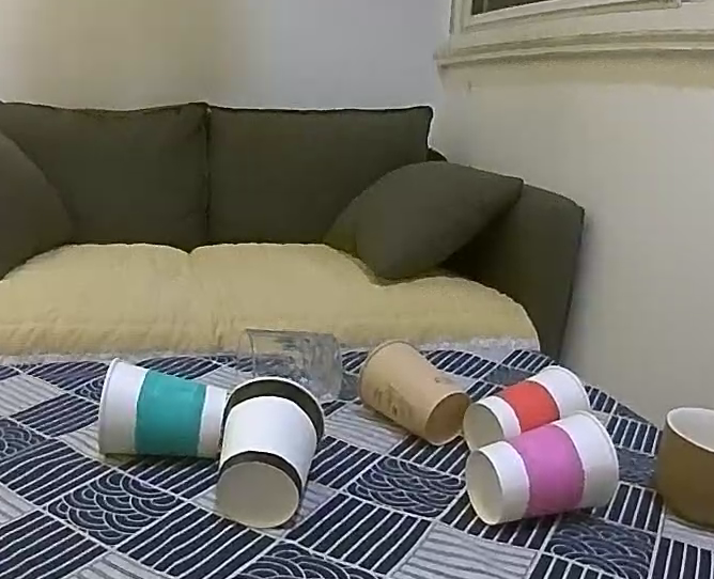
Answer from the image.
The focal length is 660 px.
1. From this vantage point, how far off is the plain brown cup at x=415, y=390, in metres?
~0.549 metres.
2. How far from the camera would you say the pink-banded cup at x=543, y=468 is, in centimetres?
~42.1 centimetres.
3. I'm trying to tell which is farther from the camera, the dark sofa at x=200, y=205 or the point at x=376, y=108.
The point at x=376, y=108.
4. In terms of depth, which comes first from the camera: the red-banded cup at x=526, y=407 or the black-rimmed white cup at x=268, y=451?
The black-rimmed white cup.
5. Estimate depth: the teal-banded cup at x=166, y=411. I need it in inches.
~18.2 inches.
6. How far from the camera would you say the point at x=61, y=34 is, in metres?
~1.456 metres.
